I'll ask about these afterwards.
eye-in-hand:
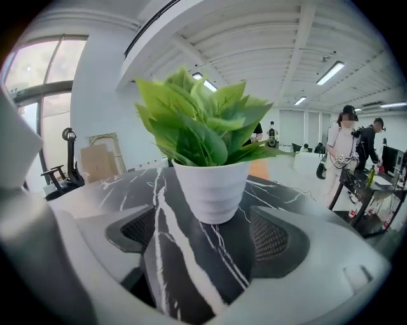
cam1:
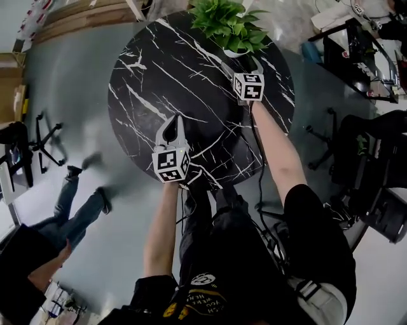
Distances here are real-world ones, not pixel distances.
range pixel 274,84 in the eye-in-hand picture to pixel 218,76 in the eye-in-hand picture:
2.05 m.
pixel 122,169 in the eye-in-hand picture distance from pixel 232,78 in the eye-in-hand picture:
4.14 m.
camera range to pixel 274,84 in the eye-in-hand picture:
2.33 m.
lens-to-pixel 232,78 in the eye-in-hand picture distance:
2.41 m.
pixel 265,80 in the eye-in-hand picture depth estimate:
2.28 m.
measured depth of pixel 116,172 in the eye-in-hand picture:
1.86 m.
